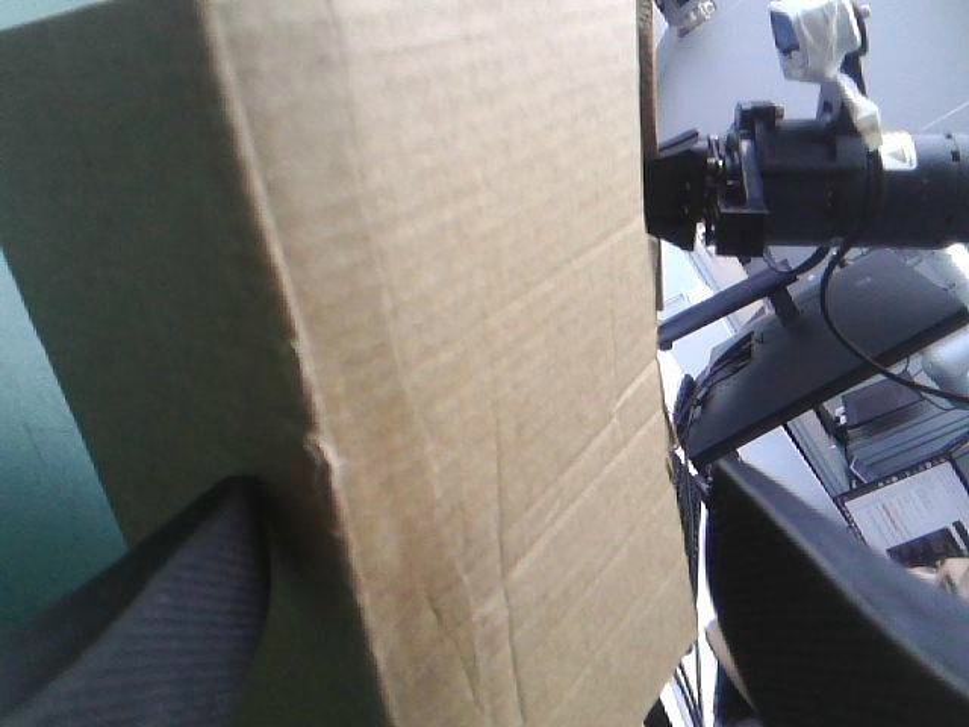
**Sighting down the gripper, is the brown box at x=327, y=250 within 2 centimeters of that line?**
No

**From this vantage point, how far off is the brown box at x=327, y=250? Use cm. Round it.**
Roughly 11 centimeters

